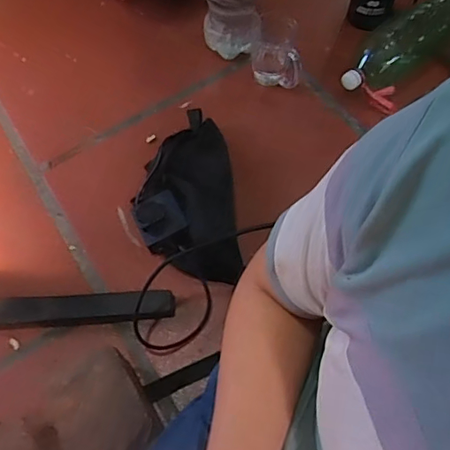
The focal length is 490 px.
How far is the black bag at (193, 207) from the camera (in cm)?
79.6
